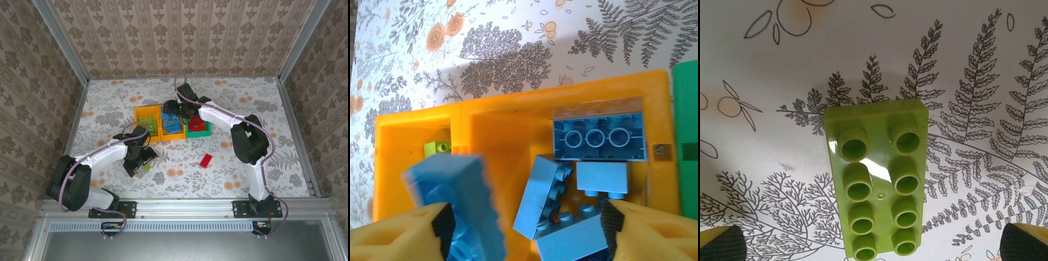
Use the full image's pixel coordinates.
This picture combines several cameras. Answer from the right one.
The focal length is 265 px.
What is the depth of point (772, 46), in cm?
7.3
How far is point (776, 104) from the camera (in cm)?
8.1
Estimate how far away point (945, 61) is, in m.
0.08
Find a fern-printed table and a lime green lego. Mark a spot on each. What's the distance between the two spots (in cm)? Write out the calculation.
Fern-printed table: at (750, 59), depth: about 7.4 cm
Lime green lego: at (877, 181), depth: about 9.1 cm
Gap across the image: about 5.2 cm
Depth gap = 9.1 - 7.4 = 1.7 cm
Distance = sqrt(gap across the image^2 + depth gap^2) = sqrt(5.2^2 + 1.7^2) = 5.5 cm
